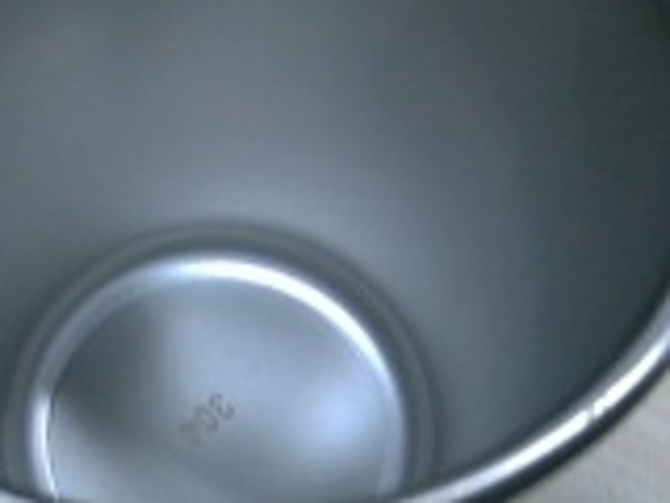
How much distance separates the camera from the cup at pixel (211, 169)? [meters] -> ~0.138 m.
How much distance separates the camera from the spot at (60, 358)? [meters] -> ~0.139 m.
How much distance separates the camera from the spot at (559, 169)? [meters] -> ~0.111 m.
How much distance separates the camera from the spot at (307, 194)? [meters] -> ~0.140 m.
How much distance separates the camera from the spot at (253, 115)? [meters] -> ~0.133 m.
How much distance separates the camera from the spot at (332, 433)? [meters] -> ~0.141 m.
